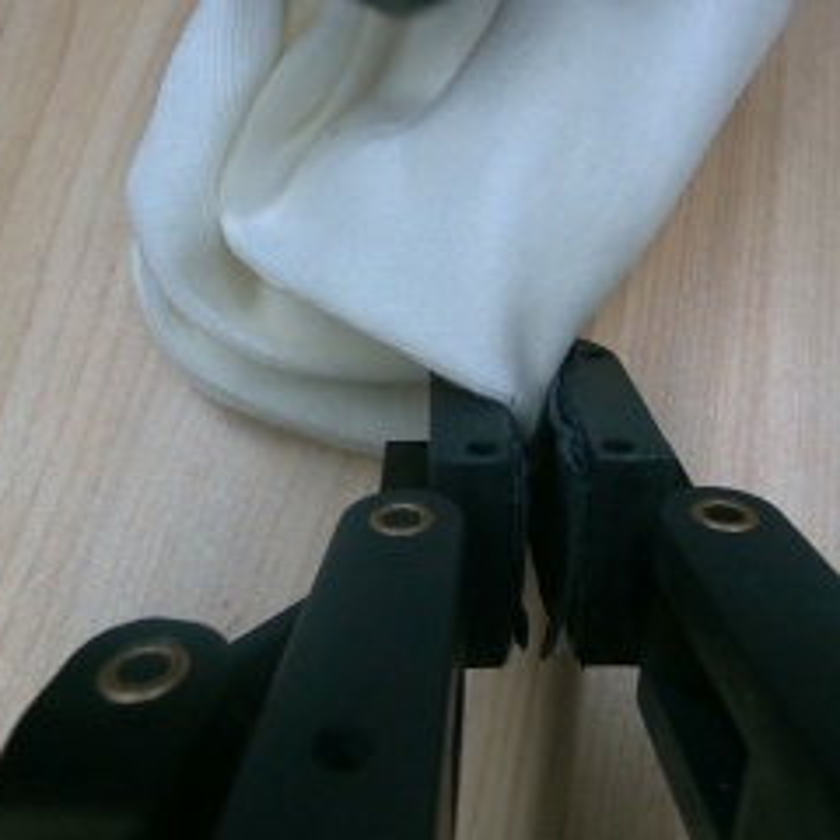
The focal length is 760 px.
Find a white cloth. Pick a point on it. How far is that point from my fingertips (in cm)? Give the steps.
Where the fingertips would meet: pixel (533, 433), depth ≈ 11.2 cm
White cloth: pixel (411, 176), depth ≈ 8.8 cm
Ahead = object depth - fingertip depth = 8.8 - 11.2 = -2.4 cm
Right of the fingertips ≈ -1.6 cm
Down from the fingertips ≈ -3.0 cm
Distance = √(ahead² + right² + down²) = √((-2.4)² + (-1.6)² + (-3.0)²) = 4.2 cm
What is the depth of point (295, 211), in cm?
8.6
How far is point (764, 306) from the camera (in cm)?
12.1
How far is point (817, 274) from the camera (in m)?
0.123
